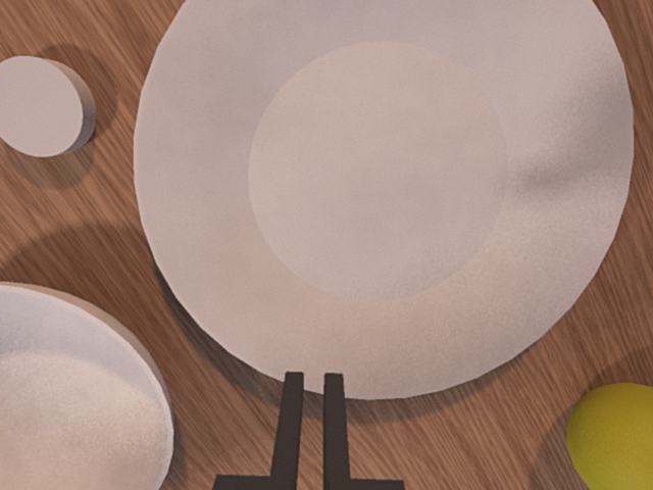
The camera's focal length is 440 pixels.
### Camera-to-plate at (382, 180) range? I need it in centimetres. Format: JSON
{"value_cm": 22.2}

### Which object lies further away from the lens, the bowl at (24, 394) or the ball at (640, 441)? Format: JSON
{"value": "bowl"}

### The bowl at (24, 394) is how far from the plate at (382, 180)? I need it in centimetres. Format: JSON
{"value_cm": 23.9}

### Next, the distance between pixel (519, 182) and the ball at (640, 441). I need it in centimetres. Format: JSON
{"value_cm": 13.7}

